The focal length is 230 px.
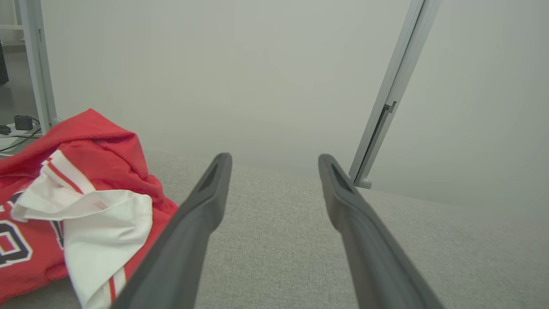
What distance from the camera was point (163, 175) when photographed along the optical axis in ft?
1.243

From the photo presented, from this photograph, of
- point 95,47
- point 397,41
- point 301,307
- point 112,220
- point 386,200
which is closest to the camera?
point 112,220

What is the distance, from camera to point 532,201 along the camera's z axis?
0.738 meters

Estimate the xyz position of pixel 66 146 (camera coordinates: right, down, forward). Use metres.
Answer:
(-0.183, -0.007, 0.204)

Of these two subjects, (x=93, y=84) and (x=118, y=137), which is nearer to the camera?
(x=118, y=137)

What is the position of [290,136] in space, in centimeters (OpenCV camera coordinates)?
(5.1, -5.5, 71.1)

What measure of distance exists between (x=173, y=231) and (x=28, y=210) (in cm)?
18.2

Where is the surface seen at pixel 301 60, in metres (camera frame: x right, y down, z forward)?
(0.074, -0.253, 0.615)

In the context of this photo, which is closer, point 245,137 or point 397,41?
point 397,41

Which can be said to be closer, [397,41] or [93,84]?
[397,41]

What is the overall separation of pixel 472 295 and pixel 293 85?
0.556m

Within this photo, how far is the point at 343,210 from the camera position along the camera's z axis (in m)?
0.077

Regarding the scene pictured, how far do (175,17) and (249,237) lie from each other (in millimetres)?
596

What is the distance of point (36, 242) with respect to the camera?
175mm

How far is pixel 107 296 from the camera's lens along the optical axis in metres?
0.178

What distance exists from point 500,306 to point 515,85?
64.7cm

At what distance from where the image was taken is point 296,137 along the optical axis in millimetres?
710

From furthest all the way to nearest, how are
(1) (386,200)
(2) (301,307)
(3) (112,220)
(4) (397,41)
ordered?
(4) (397,41)
(1) (386,200)
(2) (301,307)
(3) (112,220)

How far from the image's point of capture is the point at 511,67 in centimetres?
57.1

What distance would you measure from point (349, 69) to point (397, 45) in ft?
0.436

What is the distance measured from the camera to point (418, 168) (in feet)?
2.374

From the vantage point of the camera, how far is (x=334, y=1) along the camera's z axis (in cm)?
55.0

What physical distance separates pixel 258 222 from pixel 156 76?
0.569 metres
